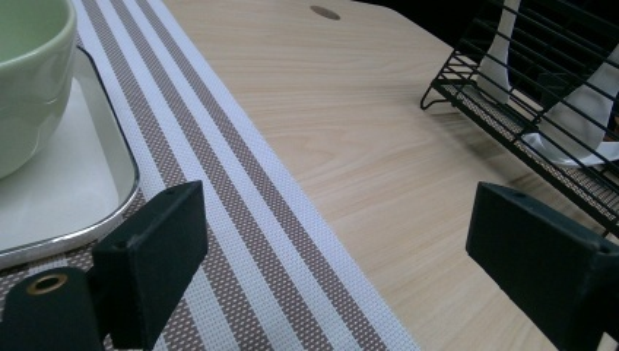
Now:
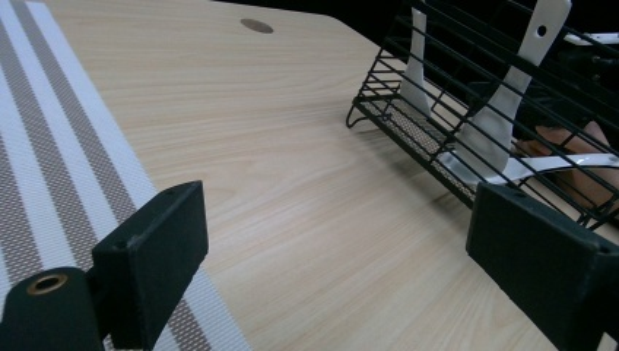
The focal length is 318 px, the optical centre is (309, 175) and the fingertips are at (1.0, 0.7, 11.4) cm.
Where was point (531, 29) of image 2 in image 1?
out of view
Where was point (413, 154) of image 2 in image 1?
[495, 134]
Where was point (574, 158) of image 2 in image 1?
out of view
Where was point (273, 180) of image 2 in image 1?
[365, 148]
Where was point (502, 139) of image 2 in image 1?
[600, 118]
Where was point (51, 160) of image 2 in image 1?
[185, 117]
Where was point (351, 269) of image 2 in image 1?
[445, 231]
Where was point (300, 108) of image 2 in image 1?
[376, 89]
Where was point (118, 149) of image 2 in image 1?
[233, 110]
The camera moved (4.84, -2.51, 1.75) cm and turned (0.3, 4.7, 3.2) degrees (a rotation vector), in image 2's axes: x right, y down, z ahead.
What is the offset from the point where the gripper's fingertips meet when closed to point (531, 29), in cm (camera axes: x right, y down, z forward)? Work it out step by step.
Match in image 1: out of view, so can't triangulate
Estimated depth ≈ 19.0 cm
Right of the camera ≈ 13.4 cm
Down from the camera ≈ -8.9 cm
Offset = (right, down, depth) − fingertips = (13.4, -8.9, 19.0) − (1.0, 0.7, 11.4) = (12.4, -9.6, 7.6) cm
Between the fingers? no
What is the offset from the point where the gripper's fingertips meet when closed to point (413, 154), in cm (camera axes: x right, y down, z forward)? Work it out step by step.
Match in image 1: (495, 134)
Lens distortion: small
With the camera's turn undone = (495, 134) rotated by (-0.3, -4.7, -3.2) degrees = (459, 128)
Disparity in x = 459 − 413 = 46 px
Pixels from centre = 459 − 309 = 150 px
Depth = (focal length × move right − pixels from centre × move ahead) / disparity = (318 × 4.84 − 150 × 1.75) / 46 = (1539.12 − 262.5) / 46 = 1276.62 / 46 = 27.8 cm
Right of the camera = (x − centre x) × depth / focal length = (413 − 309) × 27.8 / 318 = 9.1 cm
Down from the camera = (y − centre y) × depth / focal length = (154 − 175) × 27.8 / 318 = -1.8 cm
Offset = (right, down, depth) − fingertips = (9.1, -1.8, 27.8) − (1.0, 0.7, 11.4) = (8.1, -2.5, 16.4) cm
Between the fingers? no
